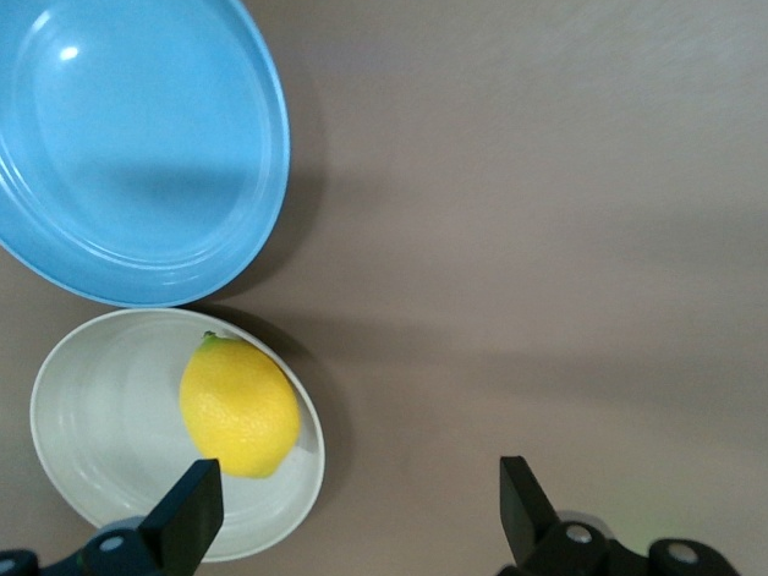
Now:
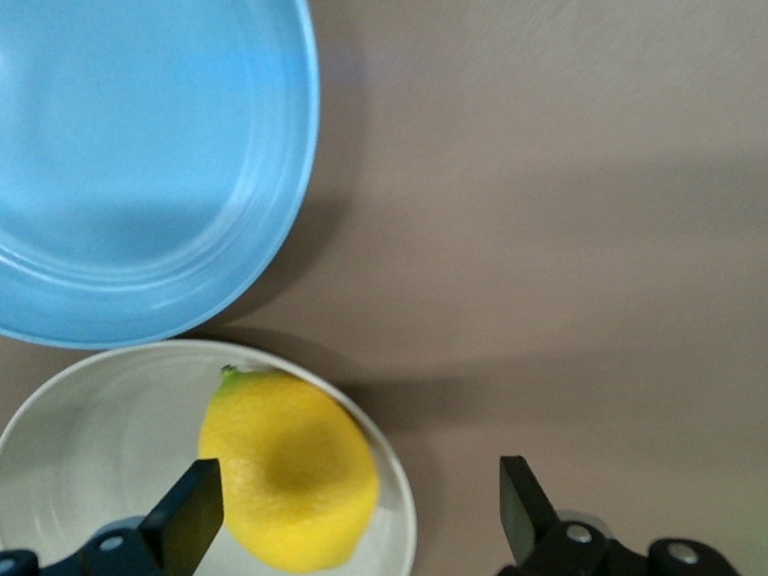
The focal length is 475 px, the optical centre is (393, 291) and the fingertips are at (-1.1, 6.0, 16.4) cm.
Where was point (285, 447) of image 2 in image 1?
[237, 391]
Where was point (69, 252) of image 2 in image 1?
[111, 234]
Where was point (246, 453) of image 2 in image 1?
[210, 390]
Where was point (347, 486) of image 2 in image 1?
[275, 424]
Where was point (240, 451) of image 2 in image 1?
[207, 388]
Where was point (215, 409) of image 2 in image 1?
[195, 359]
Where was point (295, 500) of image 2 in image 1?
[237, 426]
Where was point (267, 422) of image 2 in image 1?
[227, 372]
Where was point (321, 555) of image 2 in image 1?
[250, 466]
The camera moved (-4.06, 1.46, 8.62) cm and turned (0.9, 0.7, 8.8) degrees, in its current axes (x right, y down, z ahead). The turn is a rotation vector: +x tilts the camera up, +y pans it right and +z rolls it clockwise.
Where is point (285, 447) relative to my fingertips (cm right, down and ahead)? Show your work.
Same point in image 1: (237, 391)
Lens distortion: small
With the camera's turn undone = (237, 391) rotated by (-0.9, -0.7, -8.8) degrees = (248, 423)
Shift in x = 248 − 285 = -37 px
Pixels from centre = 248 − 393 = -145 px
Depth = (focal length × move right − pixels from centre × move ahead) / shift = (475 × (-4.06) − (-145) × 8.62) / (-37) = (-1928.5 − (-1249.9)) / (-37) = -678.6 / (-37) = 18.3 cm
Right of the camera = (x − centre x) × depth / focal length = (285 − 393) × 18.3 / 475 = -4.2 cm
Down from the camera = (y − centre y) × depth / focal length = (447 − 291) × 18.3 / 475 = 6.0 cm
Offset = (right, down, depth) − fingertips = (-4.2, 6.0, 18.3) − (-1.1, 6.0, 16.4) = (-3.1, 0.0, 1.9) cm
Between the fingers? no
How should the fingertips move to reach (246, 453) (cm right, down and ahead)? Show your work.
Same point in image 1: (210, 390)
Lens distortion: small
With the camera's turn undone = (210, 390) rotated by (-0.9, -0.7, -8.8) degrees = (221, 426)
Shift in y = 426 − 453 = -27 px
Pixels from centre = 426 − 291 = 135 px
Depth = (focal length × move down − pixels from centre × move ahead) / shift = (475 × 1.46 − 135 × 8.62) / (-27) = (693.5 − 1163.7) / (-27) = -470.2 / (-27) = 17.4 cm
Right of the camera = (x − centre x) × depth / focal length = (246 − 393) × 17.4 / 475 = -5.4 cm
Down from the camera = (y − centre y) × depth / focal length = (453 − 291) × 17.4 / 475 = 5.9 cm
Offset = (right, down, depth) − fingertips = (-5.4, 5.9, 17.4) − (-1.1, 6.0, 16.4) = (-4.3, -0.1, 1.0) cm
Between the fingers? maybe
